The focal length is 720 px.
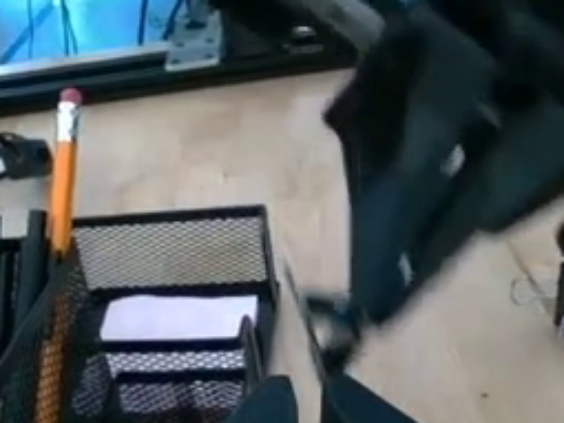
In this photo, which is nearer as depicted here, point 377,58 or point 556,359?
point 377,58

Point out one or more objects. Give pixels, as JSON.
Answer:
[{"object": "black mesh organizer", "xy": [54, 399]}]

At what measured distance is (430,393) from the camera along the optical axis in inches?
11.69

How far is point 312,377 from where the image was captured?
31.1 cm

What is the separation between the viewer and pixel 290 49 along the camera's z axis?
65.7 cm

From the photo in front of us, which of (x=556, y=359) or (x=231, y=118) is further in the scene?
(x=231, y=118)

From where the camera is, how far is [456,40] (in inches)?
7.92

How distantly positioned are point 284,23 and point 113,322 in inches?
6.74

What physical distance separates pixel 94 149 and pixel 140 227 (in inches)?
9.46

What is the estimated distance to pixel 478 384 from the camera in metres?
0.298

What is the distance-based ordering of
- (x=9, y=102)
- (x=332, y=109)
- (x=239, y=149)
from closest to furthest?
(x=332, y=109)
(x=239, y=149)
(x=9, y=102)

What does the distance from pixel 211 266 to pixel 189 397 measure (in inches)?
3.36

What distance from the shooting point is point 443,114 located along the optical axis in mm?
199

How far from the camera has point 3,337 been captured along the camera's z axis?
0.723 ft

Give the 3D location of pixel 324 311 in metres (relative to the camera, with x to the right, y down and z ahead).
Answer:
(0.011, 0.027, 0.191)

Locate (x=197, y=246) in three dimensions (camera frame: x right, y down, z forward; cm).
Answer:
(-4.1, 1.8, 34.6)

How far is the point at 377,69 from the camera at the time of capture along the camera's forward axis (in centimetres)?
20.9

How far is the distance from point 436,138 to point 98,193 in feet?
1.124
